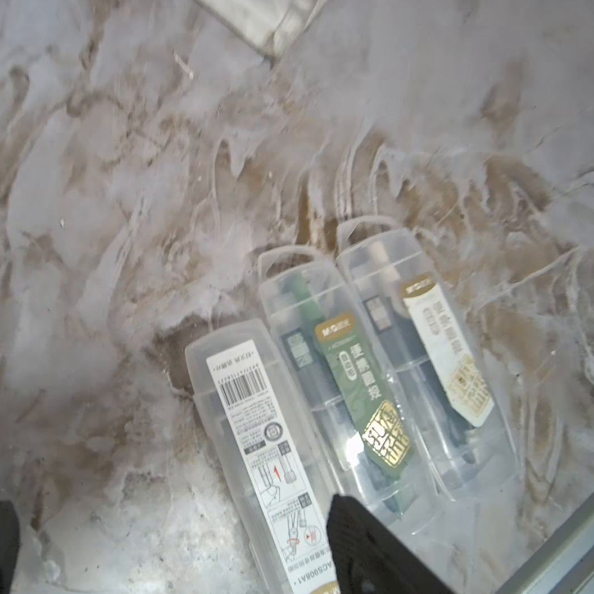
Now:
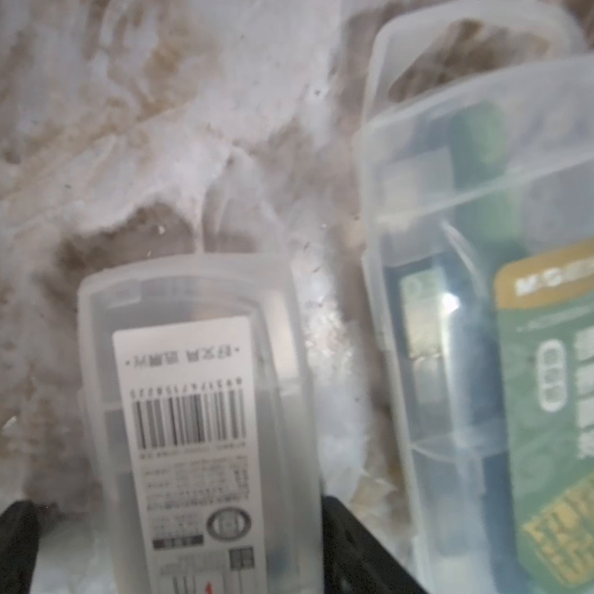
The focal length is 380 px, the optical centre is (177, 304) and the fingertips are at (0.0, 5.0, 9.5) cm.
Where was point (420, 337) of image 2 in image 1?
[299, 360]
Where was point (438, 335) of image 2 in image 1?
[305, 359]
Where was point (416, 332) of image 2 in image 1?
[297, 359]
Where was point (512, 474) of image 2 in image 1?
[349, 410]
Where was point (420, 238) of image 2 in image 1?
[289, 322]
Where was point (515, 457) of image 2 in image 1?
[347, 402]
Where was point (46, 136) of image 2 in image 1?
[148, 292]
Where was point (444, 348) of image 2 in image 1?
[308, 363]
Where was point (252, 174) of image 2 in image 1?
[229, 301]
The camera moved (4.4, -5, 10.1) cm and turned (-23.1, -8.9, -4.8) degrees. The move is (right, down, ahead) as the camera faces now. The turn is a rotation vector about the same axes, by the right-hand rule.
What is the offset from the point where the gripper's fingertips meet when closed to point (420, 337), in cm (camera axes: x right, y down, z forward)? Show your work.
In image 1: (299, 360)
Lens distortion: small
Without the rotation = (299, 360) rotated by (23.1, 8.9, 4.8) degrees = (373, 216)
Shift in y = 216 - 337 = -121 px
Pixels from centre = 216 - 304 = -88 px
Depth = (focal length * move down - pixels from centre * move ahead) / shift = (380 * (-5) - (-88) * 10.1) / (-121) = (-1900 - (-888.8)) / (-121) = -1011.2 / (-121) = 8.4 cm
Right of the camera = (x - centre x) * depth / focal length = (420 - 177) * 8.4 / 380 = 5.4 cm
Down from the camera = (y - centre y) * depth / focal length = (337 - 304) * 8.4 / 380 = 0.7 cm
From the fingertips = (right, down, depth) - fingertips = (5.4, 0.7, 8.4) - (0.0, 5.0, 9.5) = (5.4, -4.3, -1.1) cm
Between the fingers? no
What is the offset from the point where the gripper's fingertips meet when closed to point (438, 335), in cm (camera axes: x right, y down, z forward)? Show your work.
In image 1: (305, 359)
Lens distortion: small
Without the rotation = (305, 359) rotated by (23.1, 8.9, 4.8) degrees = (380, 216)
Shift in y = 216 - 335 = -119 px
Pixels from centre = 216 - 304 = -88 px
Depth = (focal length * move down - pixels from centre * move ahead) / shift = (380 * (-5) - (-88) * 10.1) / (-119) = (-1900 - (-888.8)) / (-119) = -1011.2 / (-119) = 8.5 cm
Right of the camera = (x - centre x) * depth / focal length = (438 - 177) * 8.5 / 380 = 5.8 cm
Down from the camera = (y - centre y) * depth / focal length = (335 - 304) * 8.5 / 380 = 0.7 cm
From the fingertips = (right, down, depth) - fingertips = (5.8, 0.7, 8.5) - (0.0, 5.0, 9.5) = (5.8, -4.3, -1.0) cm
Between the fingers? no
